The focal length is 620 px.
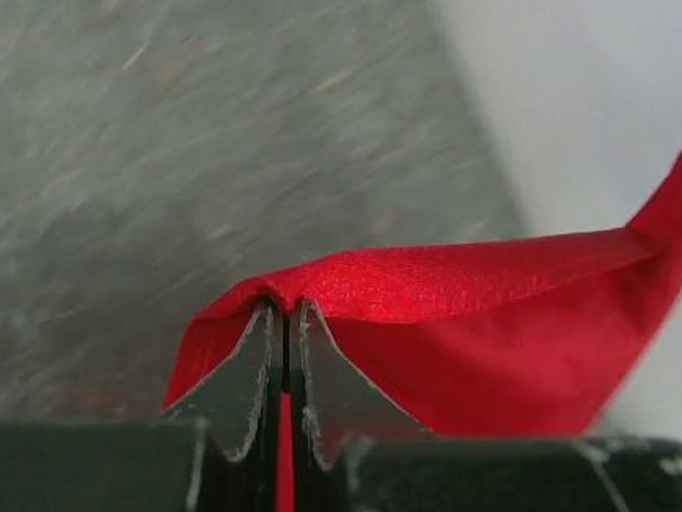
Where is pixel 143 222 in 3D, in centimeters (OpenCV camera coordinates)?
(-17.0, -2.9, 51.9)

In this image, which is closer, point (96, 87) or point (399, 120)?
point (96, 87)

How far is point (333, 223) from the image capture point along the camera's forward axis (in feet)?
2.141

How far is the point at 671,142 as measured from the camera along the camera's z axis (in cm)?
75.9

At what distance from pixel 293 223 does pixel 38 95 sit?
261mm

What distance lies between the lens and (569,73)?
0.825m

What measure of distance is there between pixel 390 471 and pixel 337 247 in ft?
2.010

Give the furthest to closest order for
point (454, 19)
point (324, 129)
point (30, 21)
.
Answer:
1. point (454, 19)
2. point (324, 129)
3. point (30, 21)

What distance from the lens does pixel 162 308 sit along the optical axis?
0.508 metres

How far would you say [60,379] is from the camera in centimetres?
44.3

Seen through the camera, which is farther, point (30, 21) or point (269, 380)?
point (30, 21)

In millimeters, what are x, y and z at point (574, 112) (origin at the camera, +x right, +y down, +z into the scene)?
(308, -191, 832)

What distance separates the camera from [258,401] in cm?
8.6

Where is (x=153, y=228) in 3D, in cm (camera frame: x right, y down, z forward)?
(-16.3, -2.4, 52.3)

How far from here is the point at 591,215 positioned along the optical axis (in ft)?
2.782

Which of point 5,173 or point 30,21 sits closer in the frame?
point 5,173

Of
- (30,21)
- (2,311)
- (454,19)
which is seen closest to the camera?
(2,311)

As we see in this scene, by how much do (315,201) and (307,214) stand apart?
0.77 inches

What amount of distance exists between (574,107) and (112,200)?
61.5 centimetres

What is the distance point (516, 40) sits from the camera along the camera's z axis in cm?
86.4

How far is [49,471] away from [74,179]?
509 millimetres

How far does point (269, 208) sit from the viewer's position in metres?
0.607

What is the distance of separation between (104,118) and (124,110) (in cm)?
2.2
